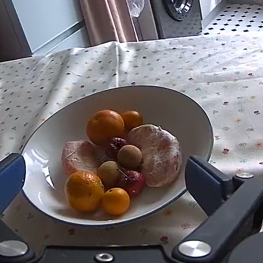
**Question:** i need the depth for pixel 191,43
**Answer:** The depth is 54.0 cm.

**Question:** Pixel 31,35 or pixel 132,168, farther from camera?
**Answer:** Looks like pixel 31,35.

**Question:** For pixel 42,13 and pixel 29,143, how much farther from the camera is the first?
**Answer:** Around 76.9 cm, I think.

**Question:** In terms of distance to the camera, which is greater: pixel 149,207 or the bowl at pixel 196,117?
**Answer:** The bowl at pixel 196,117, by depth.

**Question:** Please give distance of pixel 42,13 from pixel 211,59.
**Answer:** Roughly 86.5 cm.

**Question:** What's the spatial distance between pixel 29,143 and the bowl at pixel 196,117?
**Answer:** I'd say 18.9 cm.

